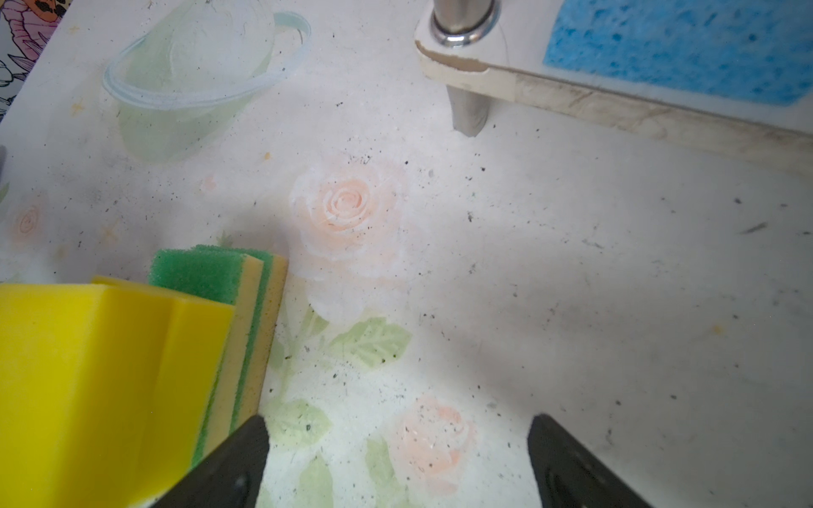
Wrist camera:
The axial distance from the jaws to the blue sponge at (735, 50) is 4.1 centimetres.
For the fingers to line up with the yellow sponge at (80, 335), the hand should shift 11.5 centimetres to the left.
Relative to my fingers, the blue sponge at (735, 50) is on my right.
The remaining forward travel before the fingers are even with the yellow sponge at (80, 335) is 2.3 centimetres.
